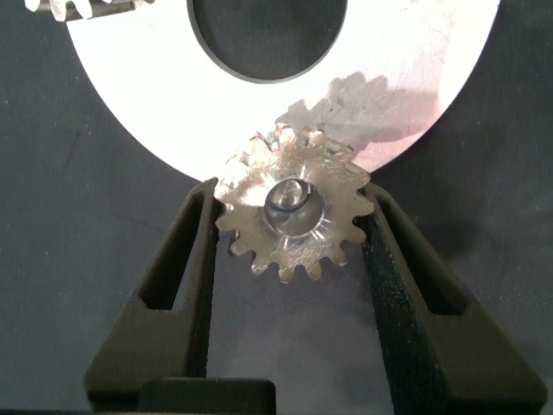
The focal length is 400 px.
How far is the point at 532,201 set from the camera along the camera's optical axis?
157 millimetres

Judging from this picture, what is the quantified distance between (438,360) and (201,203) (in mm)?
70

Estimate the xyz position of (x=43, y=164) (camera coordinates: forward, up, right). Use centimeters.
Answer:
(16.5, 1.9, -10.2)

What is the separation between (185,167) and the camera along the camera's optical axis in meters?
0.153

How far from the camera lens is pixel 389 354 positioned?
0.095m

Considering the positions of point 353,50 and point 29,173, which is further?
point 29,173

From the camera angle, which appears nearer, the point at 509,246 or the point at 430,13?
the point at 430,13

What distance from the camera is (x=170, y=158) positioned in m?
0.151

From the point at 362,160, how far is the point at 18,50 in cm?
13.4

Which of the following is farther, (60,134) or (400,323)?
(60,134)

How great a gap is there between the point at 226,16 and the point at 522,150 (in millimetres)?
115

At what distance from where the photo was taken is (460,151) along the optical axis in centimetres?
14.9

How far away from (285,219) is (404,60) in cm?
6.8

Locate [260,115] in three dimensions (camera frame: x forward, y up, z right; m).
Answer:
(0.141, 0.033, -0.006)

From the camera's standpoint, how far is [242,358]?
218 millimetres

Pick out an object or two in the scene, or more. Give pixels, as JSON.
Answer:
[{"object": "flat metal ring plate", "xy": [145, 96]}]

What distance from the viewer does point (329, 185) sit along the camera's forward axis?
100 millimetres

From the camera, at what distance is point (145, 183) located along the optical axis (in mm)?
166
